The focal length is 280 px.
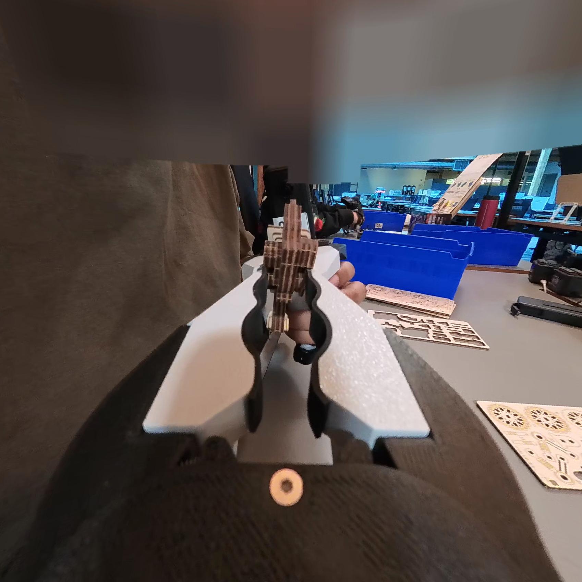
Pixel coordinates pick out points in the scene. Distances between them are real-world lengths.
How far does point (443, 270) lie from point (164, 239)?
528 millimetres

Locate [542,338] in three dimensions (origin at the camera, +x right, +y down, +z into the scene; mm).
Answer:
(393, 75, 436)

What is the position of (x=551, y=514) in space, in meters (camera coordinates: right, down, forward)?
(0.178, 0.153, 0.188)

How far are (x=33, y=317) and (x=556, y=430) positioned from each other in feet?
1.32

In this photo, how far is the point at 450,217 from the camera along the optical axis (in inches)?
43.56

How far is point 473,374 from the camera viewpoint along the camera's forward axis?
338 millimetres

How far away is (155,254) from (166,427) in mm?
158

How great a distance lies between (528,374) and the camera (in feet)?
1.13

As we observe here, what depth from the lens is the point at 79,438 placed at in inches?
2.36

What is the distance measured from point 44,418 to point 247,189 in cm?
130.9

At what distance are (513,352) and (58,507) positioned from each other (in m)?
0.50

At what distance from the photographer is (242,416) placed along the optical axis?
0.07 meters

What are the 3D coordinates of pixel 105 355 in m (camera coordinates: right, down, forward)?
(-0.102, 0.035, 0.149)

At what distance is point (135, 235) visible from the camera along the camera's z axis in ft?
0.58

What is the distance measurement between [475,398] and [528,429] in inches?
1.85

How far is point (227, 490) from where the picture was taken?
4.9 cm

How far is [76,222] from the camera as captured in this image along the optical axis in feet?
0.47

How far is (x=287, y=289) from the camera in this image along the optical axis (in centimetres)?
14.6
